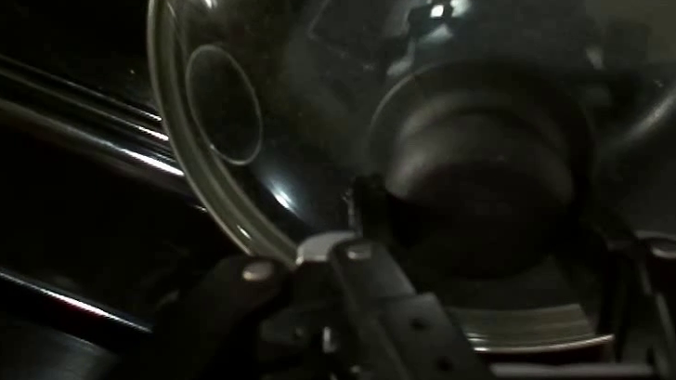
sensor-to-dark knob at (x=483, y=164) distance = 5.9 inches.
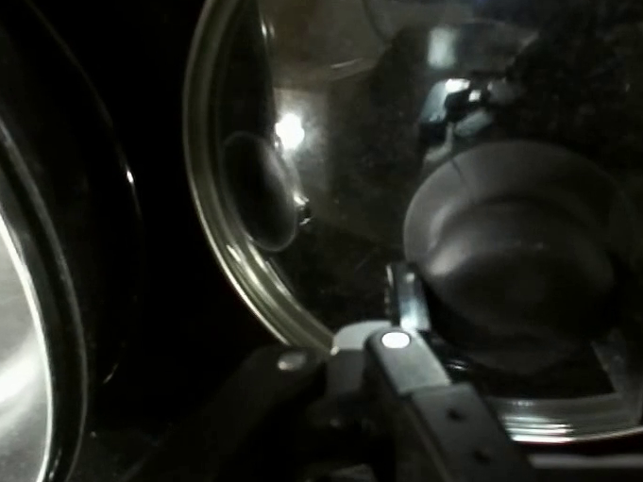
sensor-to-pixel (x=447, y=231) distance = 6.1 inches.
